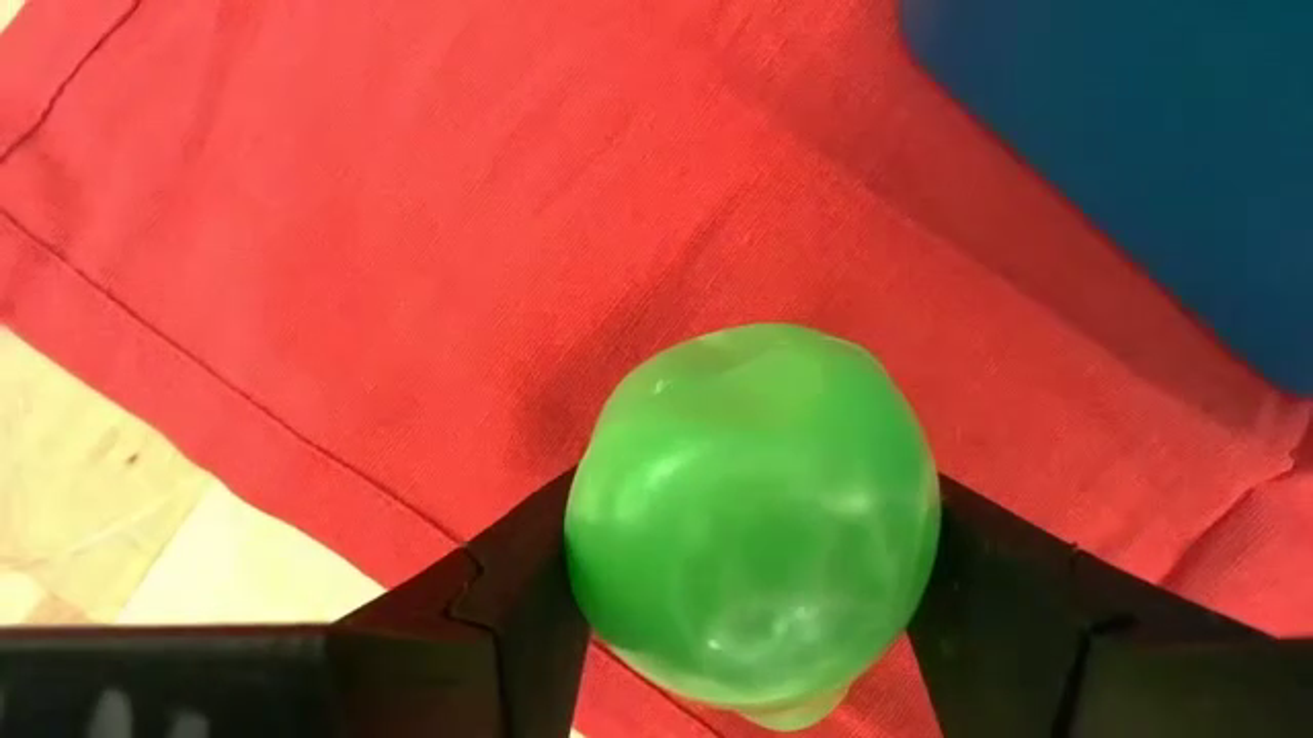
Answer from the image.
[request] Does a 7 centimeters opening suffice to grasp the round green fruit at (x=749, y=525) across its width?
[reply] Yes.
[request] What distance is the round green fruit at (x=749, y=525) from the camera at? Round it. Tell me briefly.
[reply] About 7 centimeters from the camera.
